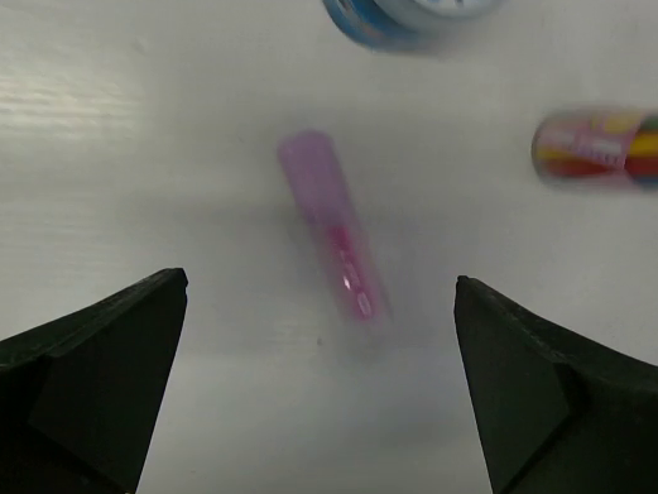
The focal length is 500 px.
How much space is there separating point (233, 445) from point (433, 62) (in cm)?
22.8

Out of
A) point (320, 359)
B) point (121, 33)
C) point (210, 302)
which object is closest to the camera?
point (121, 33)

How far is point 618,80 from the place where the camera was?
28.5cm

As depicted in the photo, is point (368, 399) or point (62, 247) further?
point (368, 399)

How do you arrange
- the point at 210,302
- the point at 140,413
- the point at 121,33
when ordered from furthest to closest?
the point at 210,302
the point at 121,33
the point at 140,413

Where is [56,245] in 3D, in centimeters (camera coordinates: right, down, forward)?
(-12.3, -0.1, 22.4)

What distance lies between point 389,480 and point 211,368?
0.438ft

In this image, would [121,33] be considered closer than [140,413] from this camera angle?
No

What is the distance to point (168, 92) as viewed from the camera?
0.728 ft

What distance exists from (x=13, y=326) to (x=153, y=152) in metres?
0.101

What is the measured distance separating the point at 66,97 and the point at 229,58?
7.2 cm

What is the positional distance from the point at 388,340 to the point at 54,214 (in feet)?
0.588

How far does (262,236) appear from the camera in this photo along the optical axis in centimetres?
24.8

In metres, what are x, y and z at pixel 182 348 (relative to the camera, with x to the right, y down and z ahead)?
(-0.073, 0.050, 0.250)

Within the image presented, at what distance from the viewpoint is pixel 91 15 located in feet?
0.680

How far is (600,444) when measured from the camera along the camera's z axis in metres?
0.066

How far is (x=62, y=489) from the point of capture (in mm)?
88

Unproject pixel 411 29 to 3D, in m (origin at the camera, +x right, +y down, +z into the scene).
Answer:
(0.033, -0.089, 0.198)

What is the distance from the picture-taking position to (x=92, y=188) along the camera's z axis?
0.223m

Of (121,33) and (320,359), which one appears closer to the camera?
(121,33)

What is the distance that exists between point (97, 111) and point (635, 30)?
0.975 ft

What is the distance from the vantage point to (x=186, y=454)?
0.862 ft

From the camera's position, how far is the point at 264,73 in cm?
23.1
